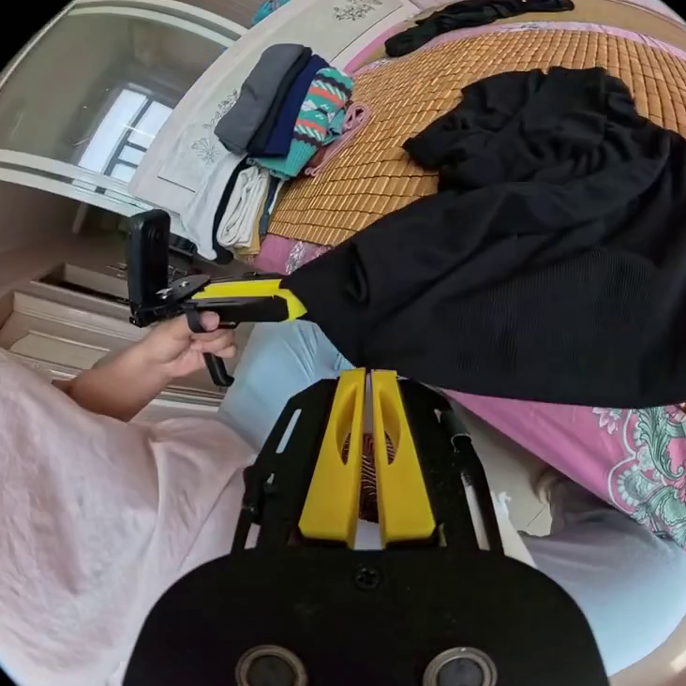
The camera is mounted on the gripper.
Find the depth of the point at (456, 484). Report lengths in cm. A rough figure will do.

Approximately 6 centimetres.

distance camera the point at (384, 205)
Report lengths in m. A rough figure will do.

The point at (384, 205) sits about 0.35 metres away.

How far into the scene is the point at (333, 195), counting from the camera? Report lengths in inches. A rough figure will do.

I'd estimate 19 inches.

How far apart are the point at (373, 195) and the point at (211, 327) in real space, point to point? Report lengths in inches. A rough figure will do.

I'd say 13 inches.

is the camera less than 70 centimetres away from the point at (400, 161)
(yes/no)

yes

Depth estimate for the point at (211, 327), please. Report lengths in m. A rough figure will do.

It's 0.20 metres away.

